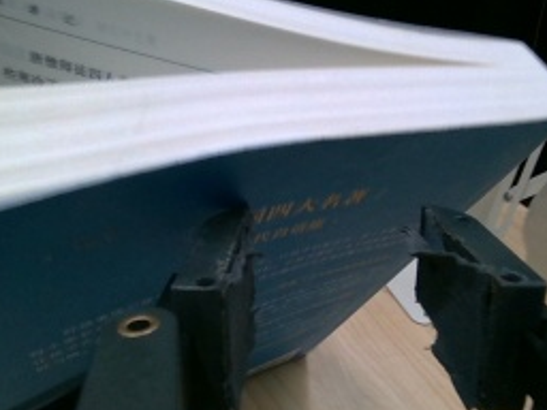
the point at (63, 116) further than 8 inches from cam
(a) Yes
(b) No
b
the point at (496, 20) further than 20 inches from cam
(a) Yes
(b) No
a
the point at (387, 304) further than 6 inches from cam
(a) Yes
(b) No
a
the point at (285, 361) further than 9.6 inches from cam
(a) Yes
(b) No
a
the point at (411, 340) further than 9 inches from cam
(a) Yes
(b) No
a
